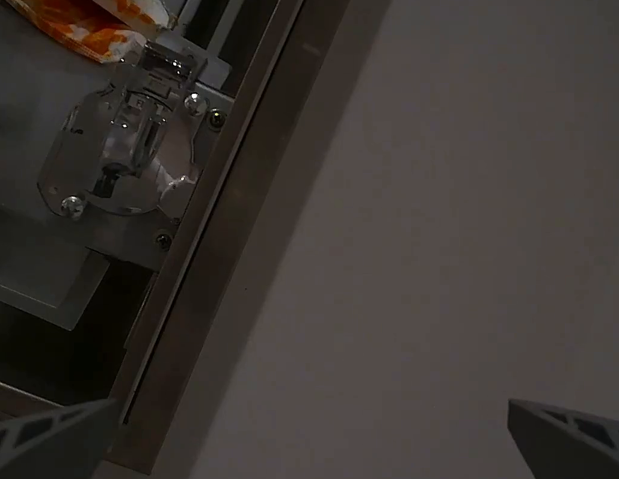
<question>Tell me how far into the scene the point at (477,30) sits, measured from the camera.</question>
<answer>I'd estimate 38.4 cm.</answer>
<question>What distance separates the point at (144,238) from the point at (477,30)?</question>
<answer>25.7 cm</answer>
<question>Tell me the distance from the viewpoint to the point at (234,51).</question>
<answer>Its depth is about 32.3 cm.</answer>
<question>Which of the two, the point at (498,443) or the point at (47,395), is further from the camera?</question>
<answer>That would be the point at (498,443).</answer>
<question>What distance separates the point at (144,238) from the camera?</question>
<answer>Estimated at 29.7 cm.</answer>
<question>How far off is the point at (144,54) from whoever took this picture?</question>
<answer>It's 29.3 cm away.</answer>
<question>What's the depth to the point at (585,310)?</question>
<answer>I'd say 40.1 cm.</answer>
